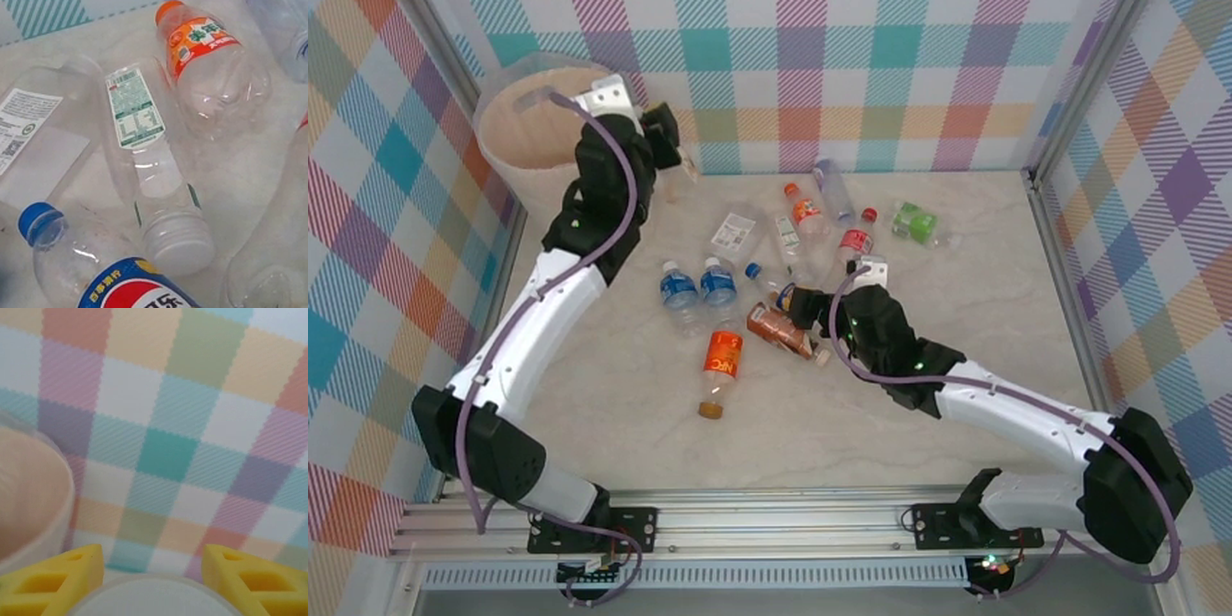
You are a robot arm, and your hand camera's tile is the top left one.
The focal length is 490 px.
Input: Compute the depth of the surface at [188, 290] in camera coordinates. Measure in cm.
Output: The camera is 30.7 centimeters from the surface at [188, 290].
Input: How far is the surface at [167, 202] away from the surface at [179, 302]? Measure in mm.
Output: Roughly 74 millimeters.
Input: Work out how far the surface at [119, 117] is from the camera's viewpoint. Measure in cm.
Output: I'd estimate 34.2 centimeters.
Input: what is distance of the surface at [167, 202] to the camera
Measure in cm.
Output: The camera is 30.5 centimeters from the surface at [167, 202].
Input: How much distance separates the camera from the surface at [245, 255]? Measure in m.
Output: The surface at [245, 255] sits about 0.257 meters away.
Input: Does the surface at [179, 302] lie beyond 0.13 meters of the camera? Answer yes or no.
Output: yes
